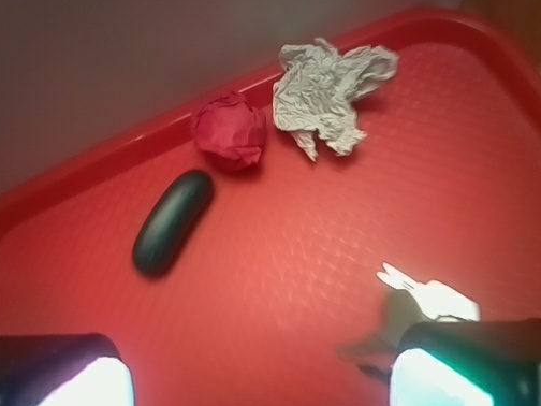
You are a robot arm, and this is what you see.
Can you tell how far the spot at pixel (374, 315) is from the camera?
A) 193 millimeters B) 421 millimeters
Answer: A) 193 millimeters
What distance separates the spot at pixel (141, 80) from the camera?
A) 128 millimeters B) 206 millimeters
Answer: B) 206 millimeters
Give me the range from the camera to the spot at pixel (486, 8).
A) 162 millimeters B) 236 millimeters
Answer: B) 236 millimeters
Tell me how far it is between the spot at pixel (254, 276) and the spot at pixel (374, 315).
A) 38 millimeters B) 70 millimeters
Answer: B) 70 millimeters
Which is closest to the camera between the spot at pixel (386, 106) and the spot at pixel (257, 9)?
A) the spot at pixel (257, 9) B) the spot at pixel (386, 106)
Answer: A) the spot at pixel (257, 9)
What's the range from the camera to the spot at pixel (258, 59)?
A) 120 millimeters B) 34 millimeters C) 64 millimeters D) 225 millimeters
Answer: D) 225 millimeters
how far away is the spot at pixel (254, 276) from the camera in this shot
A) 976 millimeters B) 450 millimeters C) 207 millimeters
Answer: C) 207 millimeters
